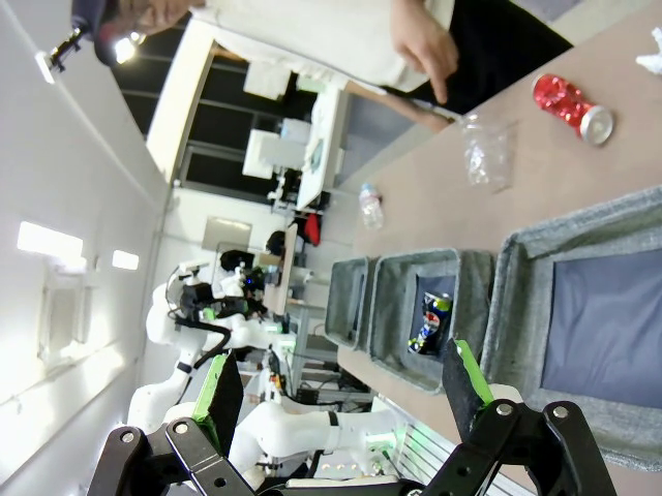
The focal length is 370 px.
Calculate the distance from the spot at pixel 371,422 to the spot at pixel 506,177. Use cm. 76.4 cm.
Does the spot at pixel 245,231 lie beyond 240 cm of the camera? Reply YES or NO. YES.
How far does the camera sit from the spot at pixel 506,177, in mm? 541 mm.
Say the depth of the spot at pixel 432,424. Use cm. 61.3 cm.
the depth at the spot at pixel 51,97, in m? 1.885 m.
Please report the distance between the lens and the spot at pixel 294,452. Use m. 0.889 m.
